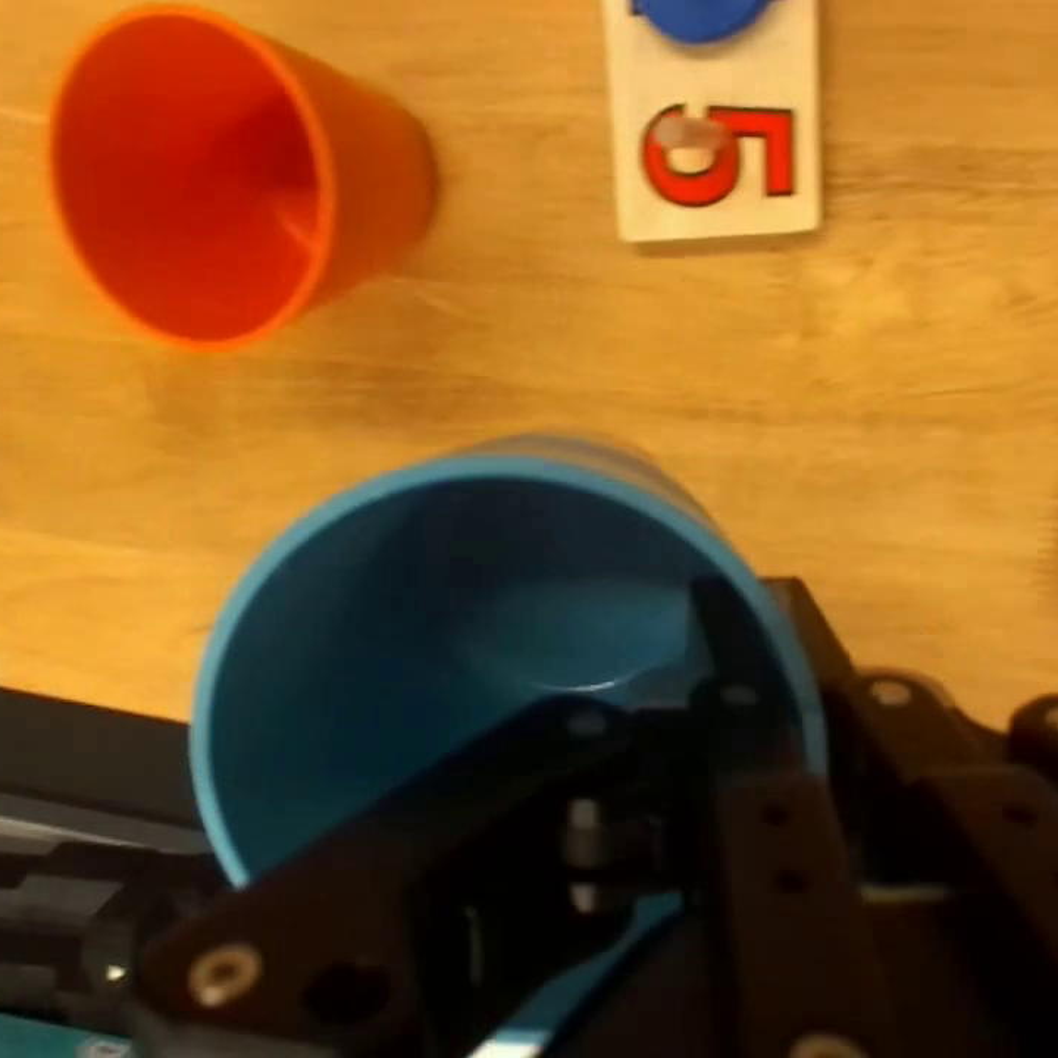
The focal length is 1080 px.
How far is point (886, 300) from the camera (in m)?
0.292
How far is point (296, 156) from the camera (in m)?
0.331
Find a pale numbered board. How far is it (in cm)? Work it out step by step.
Position in the image: (739, 188)
Endpoints: (611, 121), (819, 116)
Apparent size = √((819 − 611)² + (121 − 116)²) = 208 px
Real size ≈ 5.4 cm
Depth = focal length × real size ÷ apparent size = 1080 × 5.4 ÷ 208 = 28.0 cm
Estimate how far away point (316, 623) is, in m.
0.161
